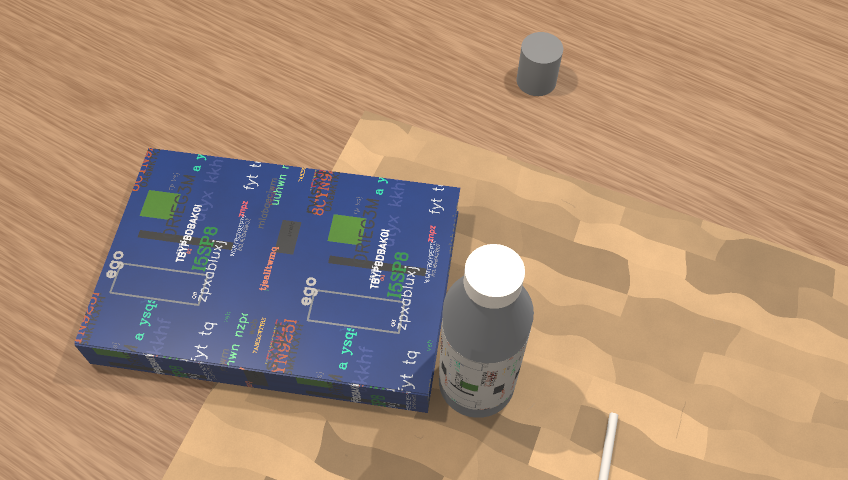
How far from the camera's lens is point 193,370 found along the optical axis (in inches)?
21.69

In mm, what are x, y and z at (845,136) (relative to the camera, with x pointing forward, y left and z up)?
(669, -323, 79)

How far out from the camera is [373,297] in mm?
560

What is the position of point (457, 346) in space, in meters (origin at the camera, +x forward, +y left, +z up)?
(0.472, -0.018, -0.058)

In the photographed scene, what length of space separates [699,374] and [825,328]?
3.77 inches

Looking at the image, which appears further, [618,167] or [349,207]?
[618,167]

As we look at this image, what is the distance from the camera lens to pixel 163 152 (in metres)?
0.616

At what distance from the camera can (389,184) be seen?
60.4cm

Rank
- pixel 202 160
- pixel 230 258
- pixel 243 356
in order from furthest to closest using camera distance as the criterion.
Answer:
pixel 202 160, pixel 230 258, pixel 243 356

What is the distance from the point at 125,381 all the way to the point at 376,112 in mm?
271

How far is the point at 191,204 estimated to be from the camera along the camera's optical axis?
0.595 meters

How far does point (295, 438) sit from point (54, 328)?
7.20 inches

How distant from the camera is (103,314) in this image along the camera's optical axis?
553 millimetres

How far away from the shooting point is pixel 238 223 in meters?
0.587

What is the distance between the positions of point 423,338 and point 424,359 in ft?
0.046

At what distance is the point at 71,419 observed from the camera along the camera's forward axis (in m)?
0.552

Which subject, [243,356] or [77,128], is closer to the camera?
[243,356]
